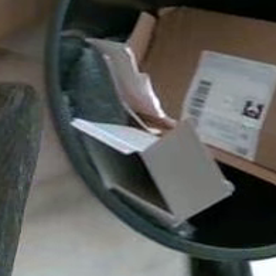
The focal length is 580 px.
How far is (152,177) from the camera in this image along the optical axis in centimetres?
43.3

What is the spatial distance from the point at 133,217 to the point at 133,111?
163 mm

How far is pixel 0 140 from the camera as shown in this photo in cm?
7.9

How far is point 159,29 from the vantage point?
23.81 inches

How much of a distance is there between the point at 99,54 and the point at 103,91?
4.0cm

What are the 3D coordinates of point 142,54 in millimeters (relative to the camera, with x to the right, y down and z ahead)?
(4, -89, 602)

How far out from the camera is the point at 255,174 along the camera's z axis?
516 mm

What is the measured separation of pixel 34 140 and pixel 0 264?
27 millimetres

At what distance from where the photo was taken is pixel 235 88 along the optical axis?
550mm

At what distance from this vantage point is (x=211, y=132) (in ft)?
1.81

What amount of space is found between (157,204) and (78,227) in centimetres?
23.6

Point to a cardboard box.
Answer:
[245, 94]

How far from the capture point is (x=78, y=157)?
41.3 cm

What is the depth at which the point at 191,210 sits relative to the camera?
1.344 feet

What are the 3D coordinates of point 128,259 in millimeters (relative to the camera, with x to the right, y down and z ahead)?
(-11, 134, 663)
